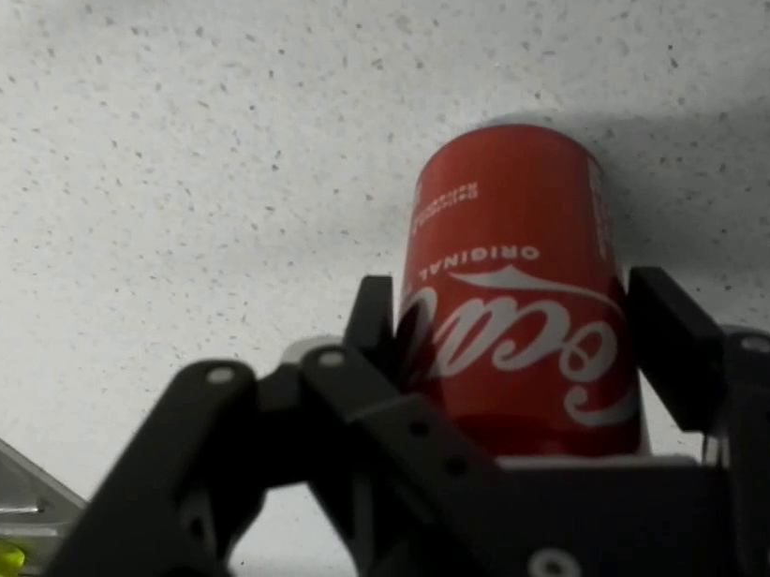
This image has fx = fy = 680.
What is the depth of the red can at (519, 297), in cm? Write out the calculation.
Physical span ≈ 4.8 cm
Edges: (416, 316), (618, 279)
Span in pixels = sqrt((618 - 416)^2 + (316 - 279)^2) = 205 px
Depth = focal length * physical span / span in pixels = 680 * 4.8 / 205 = 15.9 cm
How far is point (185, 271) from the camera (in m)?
0.284
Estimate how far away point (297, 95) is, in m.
0.207
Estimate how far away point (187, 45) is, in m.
0.205
